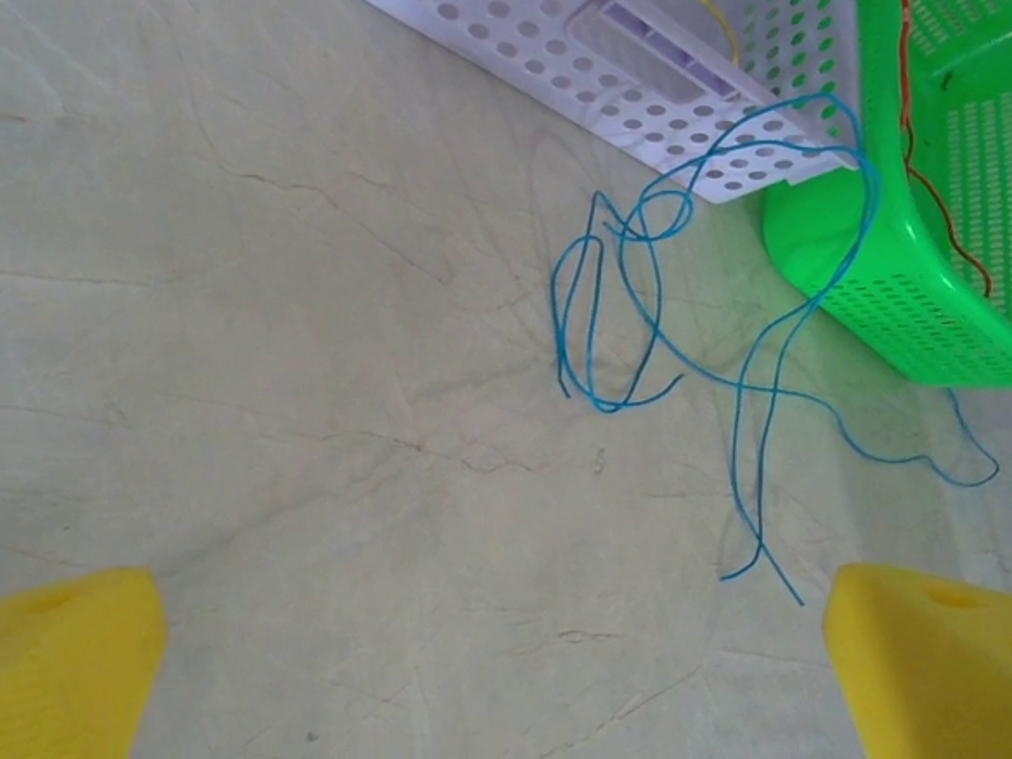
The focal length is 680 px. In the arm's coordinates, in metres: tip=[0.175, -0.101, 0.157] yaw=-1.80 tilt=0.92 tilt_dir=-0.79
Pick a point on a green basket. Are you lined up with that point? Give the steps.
Green basket: pixel (910, 298)
Going straight down, the gripper lands at: (219, 571)
Error right in the picture ~ 0.317 m
Error up in the picture ~ 0.129 m
Picture right, in the arm's axes = (cos(yaw), sin(yaw)) = (cos(-1.80), sin(-1.80)) = (-0.227, -0.974)
Picture up, in the arm's axes = (-sin(yaw), cos(yaw)) = (0.974, -0.227)
Move = error right * picture right + error up * picture up = 0.317 * (-0.227, -0.974) + 0.129 * (0.974, -0.227) = (0.054, -0.338) m
Target = tip + move = (0.175, -0.101) + (0.054, -0.338) = (0.229, -0.439) m
Distance to move = sqrt(0.054**2 + (-0.338)**2) = 0.342 m
Lined up (within 0.02 m)? 0.342 >= 0.02, so no
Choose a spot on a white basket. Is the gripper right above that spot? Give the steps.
White basket: pixel (557, 9)
Going straight down, the gripper lands at: (219, 571)
Error right in the picture ~ 0.089 m
Error up in the picture ~ 0.207 m
Picture right, in the arm's axes = (cos(yaw), sin(yaw)) = (cos(-1.80), sin(-1.80)) = (-0.227, -0.974)
Picture up, in the arm's axes = (-sin(yaw), cos(yaw)) = (0.974, -0.227)
Move = error right * picture right + error up * picture up = 0.089 * (-0.227, -0.974) + 0.207 * (0.974, -0.227) = (0.181, -0.134) m
Target = tip + move = (0.175, -0.101) + (0.181, -0.134) = (0.356, -0.235) m
Distance to move = sqrt(0.181**2 + (-0.134)**2) = 0.225 m
Lined up (within 0.02 m)? 0.225 >= 0.02, so no
